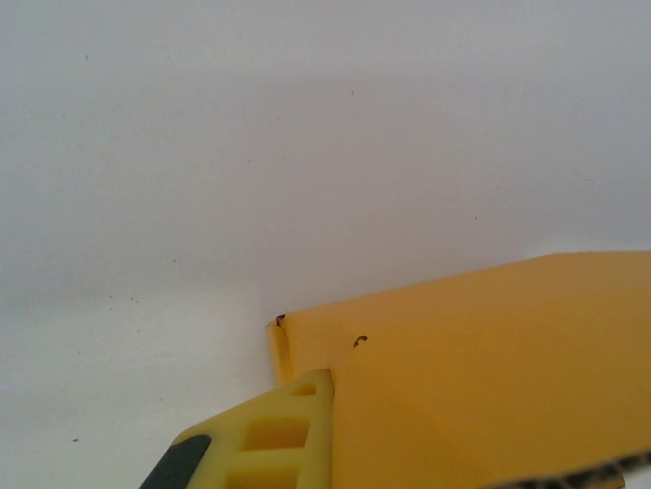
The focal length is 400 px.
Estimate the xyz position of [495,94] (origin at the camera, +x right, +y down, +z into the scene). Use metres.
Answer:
(0.124, -0.107, 0.283)

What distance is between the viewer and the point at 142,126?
222mm

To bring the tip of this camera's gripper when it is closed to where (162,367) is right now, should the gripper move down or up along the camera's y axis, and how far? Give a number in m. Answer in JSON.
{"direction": "down", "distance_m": 0.025}

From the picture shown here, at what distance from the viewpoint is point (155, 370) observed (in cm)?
19.1

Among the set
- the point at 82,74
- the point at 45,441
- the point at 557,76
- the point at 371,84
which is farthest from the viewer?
the point at 557,76

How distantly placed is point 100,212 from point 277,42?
0.493 feet

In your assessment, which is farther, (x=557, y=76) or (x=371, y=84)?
(x=557, y=76)

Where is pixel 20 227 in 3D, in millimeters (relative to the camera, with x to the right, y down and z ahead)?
(-149, -8, 195)

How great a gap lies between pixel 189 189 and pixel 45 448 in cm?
13.7

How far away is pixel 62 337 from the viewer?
187 millimetres

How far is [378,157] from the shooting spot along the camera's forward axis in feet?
0.82

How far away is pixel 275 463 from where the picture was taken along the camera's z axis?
0.06m

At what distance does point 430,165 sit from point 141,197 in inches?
6.84

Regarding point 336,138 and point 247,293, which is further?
point 336,138

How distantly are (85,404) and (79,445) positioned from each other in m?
0.02

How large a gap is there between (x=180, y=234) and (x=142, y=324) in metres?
0.05

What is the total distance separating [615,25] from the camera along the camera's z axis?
327mm

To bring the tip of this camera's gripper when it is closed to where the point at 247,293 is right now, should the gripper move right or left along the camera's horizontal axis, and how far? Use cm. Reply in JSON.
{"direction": "left", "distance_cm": 4.1}

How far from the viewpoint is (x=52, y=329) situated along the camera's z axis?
0.19m

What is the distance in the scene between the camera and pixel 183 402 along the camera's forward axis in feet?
0.62

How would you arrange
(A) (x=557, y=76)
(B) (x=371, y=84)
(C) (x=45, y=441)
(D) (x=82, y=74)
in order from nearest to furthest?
(C) (x=45, y=441), (D) (x=82, y=74), (B) (x=371, y=84), (A) (x=557, y=76)

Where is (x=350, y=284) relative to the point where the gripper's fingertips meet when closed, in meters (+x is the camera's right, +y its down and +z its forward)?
(0.014, -0.012, 0.131)

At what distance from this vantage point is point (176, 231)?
0.693 ft

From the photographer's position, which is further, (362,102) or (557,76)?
(557,76)

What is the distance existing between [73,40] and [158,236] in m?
0.13

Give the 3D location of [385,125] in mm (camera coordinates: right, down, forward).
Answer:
(41, -76, 257)

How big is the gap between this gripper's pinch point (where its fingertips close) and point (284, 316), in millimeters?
120
